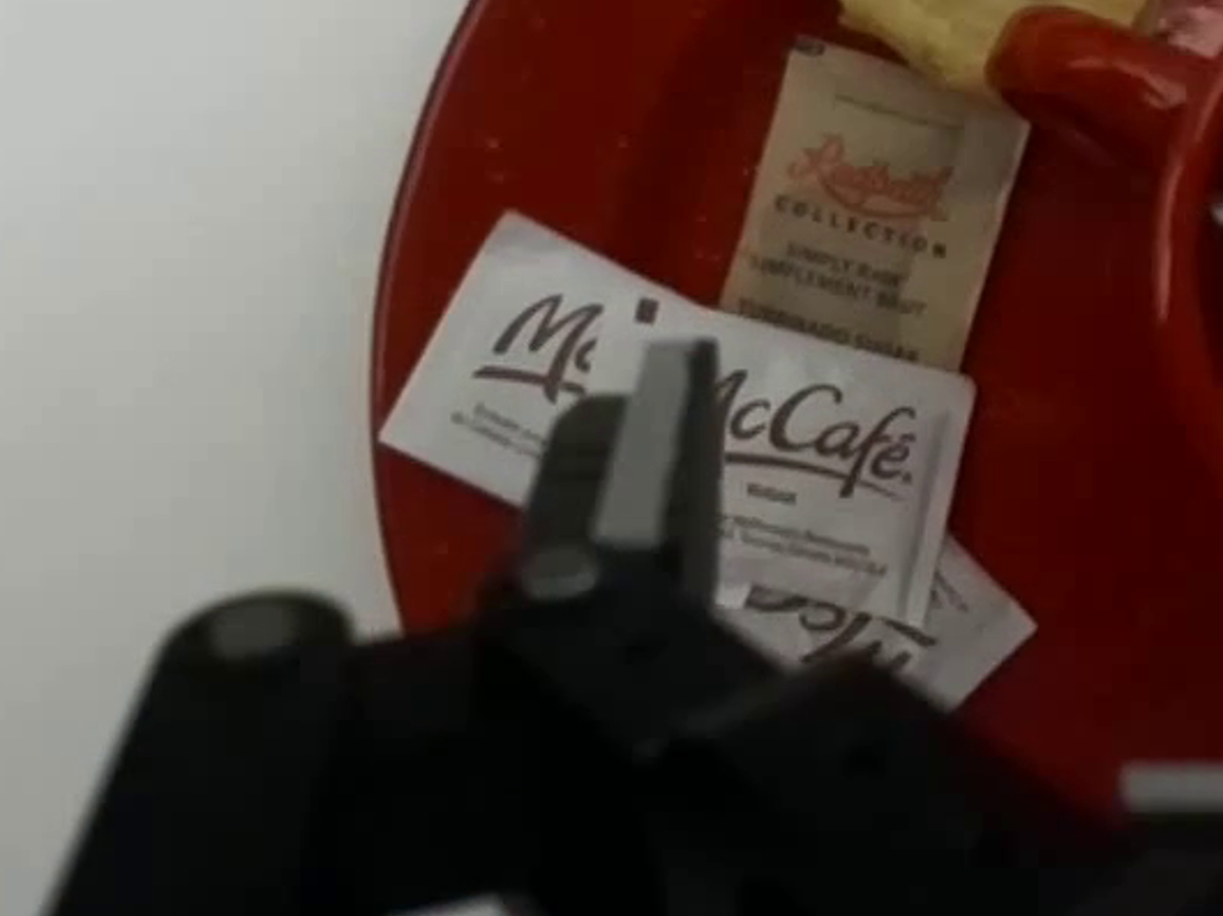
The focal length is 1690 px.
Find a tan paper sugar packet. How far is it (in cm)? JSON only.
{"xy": [878, 197], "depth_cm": 28.0}
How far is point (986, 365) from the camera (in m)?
0.28
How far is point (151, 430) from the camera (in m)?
0.29
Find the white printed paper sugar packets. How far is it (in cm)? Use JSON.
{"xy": [824, 467], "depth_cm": 26.8}
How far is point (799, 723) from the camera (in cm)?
9.3
